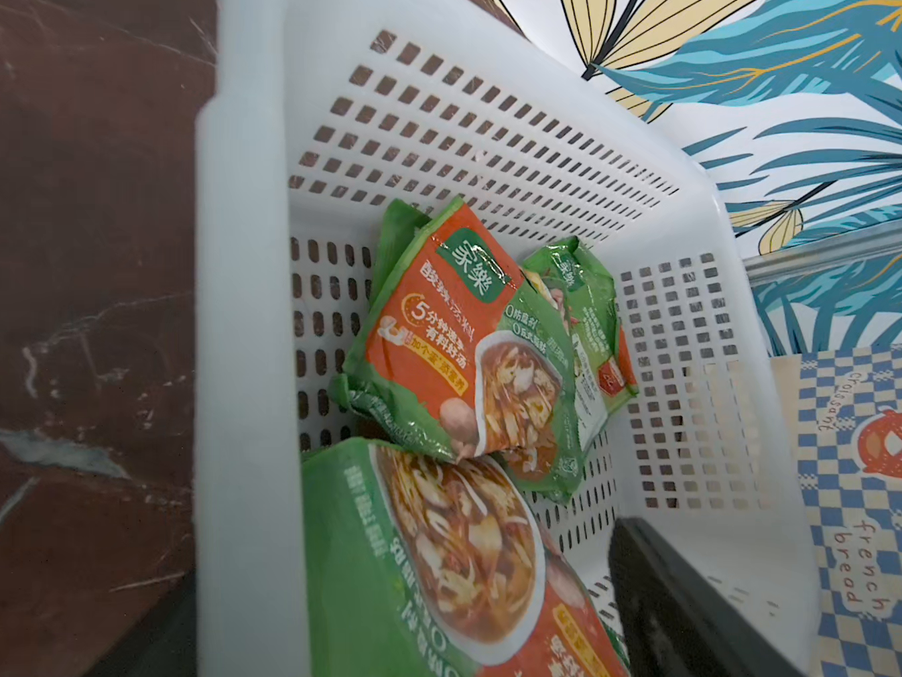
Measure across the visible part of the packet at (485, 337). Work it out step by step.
Actual span ≈ 10.2 cm
Edge pixels: (447, 460), (510, 257)
Apparent span = √((510 − 447)² + (460 − 257)²) = 213 px
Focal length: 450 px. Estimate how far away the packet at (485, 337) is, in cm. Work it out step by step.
Distance = focal length × actual span / apparent span = 450 × 10.2 / 213 = 21.5 cm
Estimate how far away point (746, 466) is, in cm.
27.7
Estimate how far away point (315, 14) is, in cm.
12.6
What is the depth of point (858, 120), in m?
0.51
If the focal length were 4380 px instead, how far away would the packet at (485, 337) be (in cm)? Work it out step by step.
Distance = focal length × actual span / apparent span = 4380 × 10.2 / 213 = 209.7 cm
